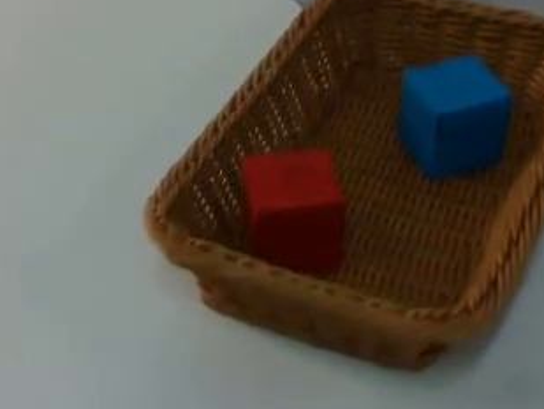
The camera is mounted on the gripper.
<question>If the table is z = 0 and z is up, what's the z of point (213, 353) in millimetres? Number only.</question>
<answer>0</answer>
